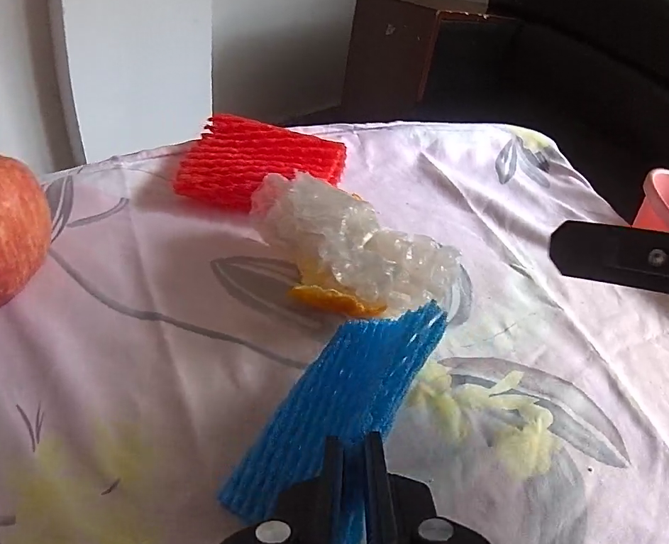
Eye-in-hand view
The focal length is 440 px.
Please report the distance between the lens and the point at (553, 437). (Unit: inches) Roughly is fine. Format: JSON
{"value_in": 7}
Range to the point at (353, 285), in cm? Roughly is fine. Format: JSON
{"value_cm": 18}
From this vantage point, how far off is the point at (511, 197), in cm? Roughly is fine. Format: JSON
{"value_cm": 31}
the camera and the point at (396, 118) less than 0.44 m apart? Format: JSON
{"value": false}
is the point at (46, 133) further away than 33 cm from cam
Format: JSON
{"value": true}
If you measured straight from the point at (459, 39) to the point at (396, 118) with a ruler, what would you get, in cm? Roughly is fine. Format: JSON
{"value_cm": 22}
